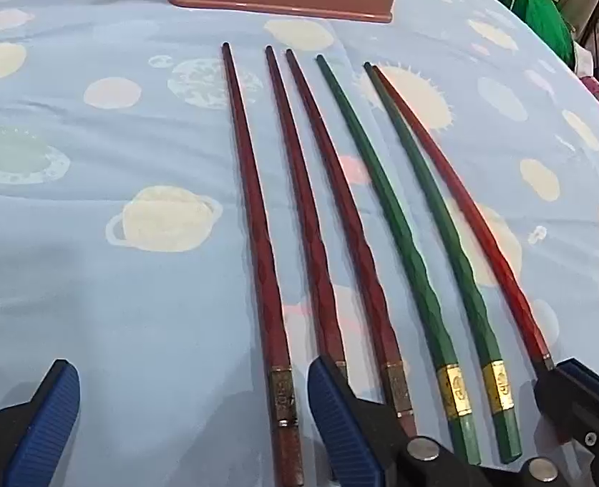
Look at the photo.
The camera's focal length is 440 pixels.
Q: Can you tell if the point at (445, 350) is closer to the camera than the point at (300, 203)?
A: Yep
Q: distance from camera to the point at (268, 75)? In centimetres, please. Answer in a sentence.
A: The camera is separated from the point at (268, 75) by 23.9 cm.
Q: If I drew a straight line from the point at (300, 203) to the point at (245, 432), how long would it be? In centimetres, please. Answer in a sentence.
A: The actual distance between the point at (300, 203) and the point at (245, 432) is close to 9.5 cm.
